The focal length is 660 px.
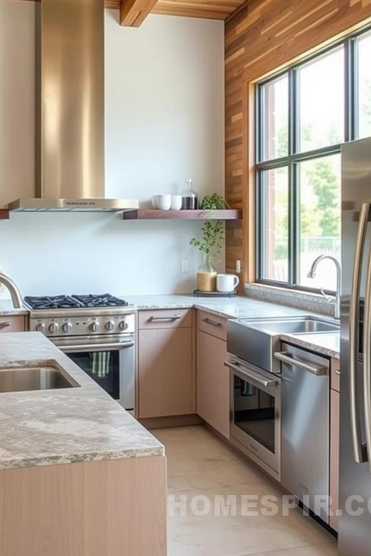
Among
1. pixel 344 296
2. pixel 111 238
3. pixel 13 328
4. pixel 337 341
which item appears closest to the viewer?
pixel 344 296

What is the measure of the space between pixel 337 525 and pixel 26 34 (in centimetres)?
386

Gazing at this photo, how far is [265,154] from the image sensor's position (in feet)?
15.9

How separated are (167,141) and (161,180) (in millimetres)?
317

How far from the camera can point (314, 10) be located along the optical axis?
12.6 feet

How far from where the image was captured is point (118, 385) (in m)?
4.44

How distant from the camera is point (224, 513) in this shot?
10.7 ft

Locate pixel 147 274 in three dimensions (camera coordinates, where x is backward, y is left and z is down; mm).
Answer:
(-5154, 300, -32)

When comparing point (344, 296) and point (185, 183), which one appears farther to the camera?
point (185, 183)

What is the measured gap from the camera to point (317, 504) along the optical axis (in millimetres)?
3021

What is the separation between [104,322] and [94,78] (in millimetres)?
1793

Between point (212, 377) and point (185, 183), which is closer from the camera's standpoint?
point (212, 377)

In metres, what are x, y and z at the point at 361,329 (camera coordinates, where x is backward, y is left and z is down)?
(-2.46, -0.65, 0.19)

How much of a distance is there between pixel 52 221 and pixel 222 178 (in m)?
1.43

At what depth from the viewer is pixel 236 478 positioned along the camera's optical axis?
3.71m

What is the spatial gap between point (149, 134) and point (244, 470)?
2634mm

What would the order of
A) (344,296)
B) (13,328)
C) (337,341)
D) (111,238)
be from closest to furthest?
(344,296) → (337,341) → (13,328) → (111,238)

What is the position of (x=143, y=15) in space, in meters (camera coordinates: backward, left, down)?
(-4.72, 0.30, -1.92)

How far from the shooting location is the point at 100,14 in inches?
184

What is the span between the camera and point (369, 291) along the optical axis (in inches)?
90.9

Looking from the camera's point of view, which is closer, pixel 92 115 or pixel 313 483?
pixel 313 483

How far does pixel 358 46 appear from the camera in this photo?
11.9 ft

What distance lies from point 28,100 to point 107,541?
389 centimetres
